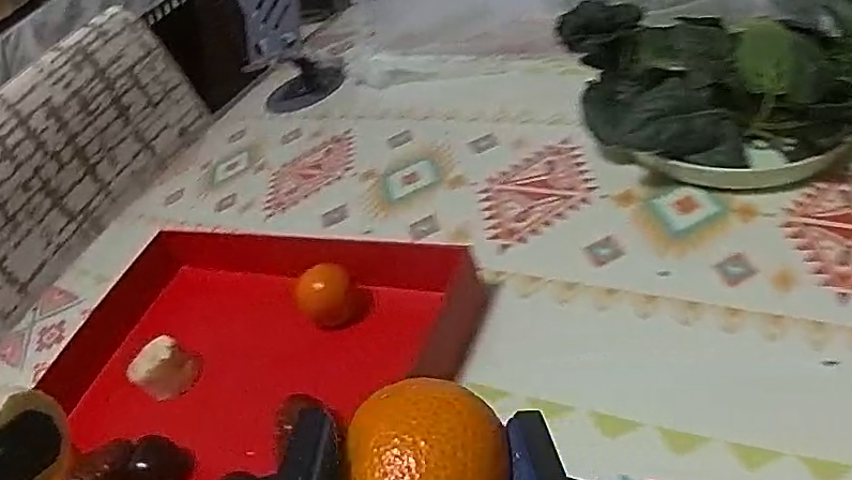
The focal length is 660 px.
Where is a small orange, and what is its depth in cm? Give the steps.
Pixel: (324, 293)
Endpoints: (311, 267), (341, 326)
Apparent size = sqrt((341 - 311)^2 + (326 - 267)^2) = 66 px
Physical size ≈ 3.4 cm
Depth = focal length * physical size / apparent size = 660 * 3.4 / 66 = 34.0 cm
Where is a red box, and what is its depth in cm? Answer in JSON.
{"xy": [217, 293], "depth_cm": 39.9}
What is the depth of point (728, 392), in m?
0.245
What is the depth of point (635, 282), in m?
0.307
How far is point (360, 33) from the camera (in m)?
0.676
